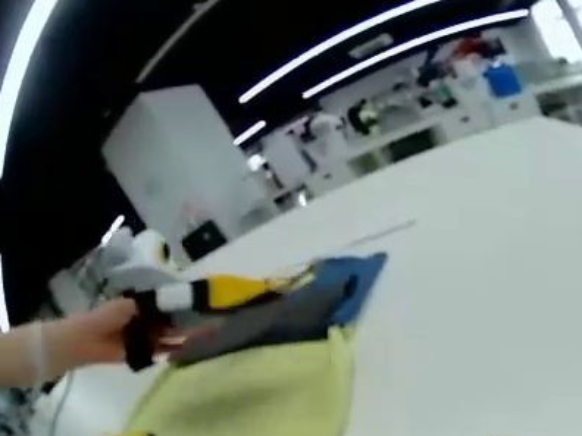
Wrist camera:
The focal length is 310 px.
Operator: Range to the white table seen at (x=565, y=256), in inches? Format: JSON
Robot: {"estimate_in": 7.6}
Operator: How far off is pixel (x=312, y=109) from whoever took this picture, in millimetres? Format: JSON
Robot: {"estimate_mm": 6238}
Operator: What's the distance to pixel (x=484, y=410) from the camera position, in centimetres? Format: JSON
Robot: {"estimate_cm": 12.5}
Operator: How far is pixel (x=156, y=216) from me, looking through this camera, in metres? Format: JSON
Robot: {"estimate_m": 3.241}
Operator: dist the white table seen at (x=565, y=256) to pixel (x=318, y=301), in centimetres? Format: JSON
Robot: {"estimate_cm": 27.8}
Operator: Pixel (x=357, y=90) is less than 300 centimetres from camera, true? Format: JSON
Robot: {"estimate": false}
